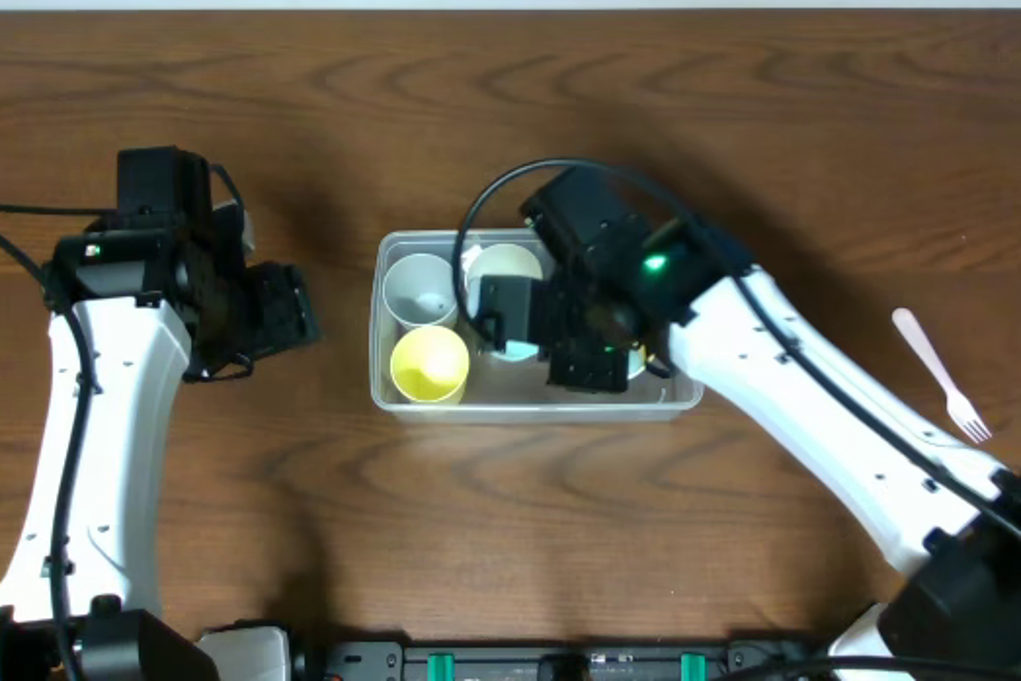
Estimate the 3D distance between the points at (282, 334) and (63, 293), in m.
0.202
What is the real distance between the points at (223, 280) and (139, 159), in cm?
10.3
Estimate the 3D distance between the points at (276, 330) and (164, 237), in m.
0.175
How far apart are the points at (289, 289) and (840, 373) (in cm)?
42.7
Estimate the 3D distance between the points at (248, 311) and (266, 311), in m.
0.024
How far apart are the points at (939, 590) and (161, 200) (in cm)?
50.0
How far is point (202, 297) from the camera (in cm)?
54.6
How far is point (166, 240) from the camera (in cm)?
51.7
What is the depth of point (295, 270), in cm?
71.8
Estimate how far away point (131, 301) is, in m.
0.493
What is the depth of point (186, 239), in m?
0.547
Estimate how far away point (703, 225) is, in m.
0.535
